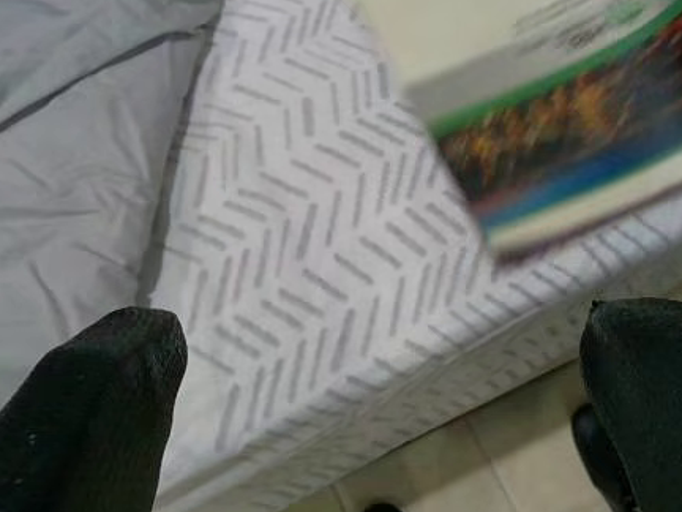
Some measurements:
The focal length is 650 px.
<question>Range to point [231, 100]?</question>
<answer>About 44.4 centimetres from the camera.</answer>
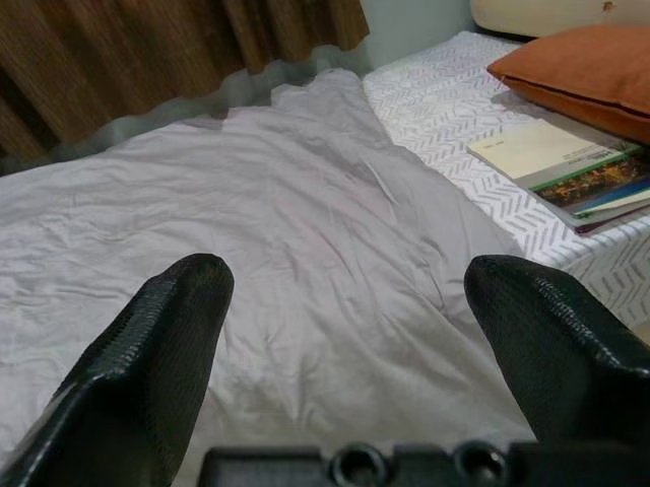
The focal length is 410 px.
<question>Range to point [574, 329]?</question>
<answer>About 6.5 centimetres from the camera.</answer>
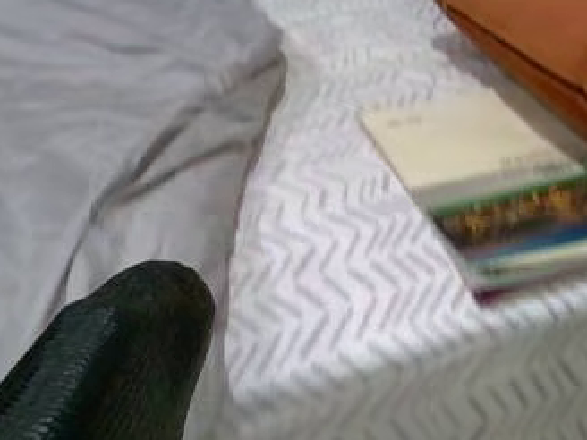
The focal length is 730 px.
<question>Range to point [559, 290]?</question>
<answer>About 51.2 centimetres from the camera.</answer>
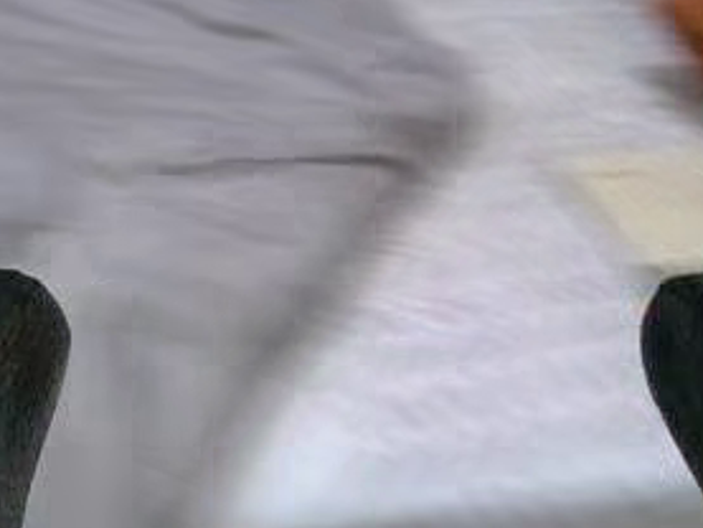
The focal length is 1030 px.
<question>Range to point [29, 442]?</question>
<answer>About 9.3 centimetres from the camera.</answer>
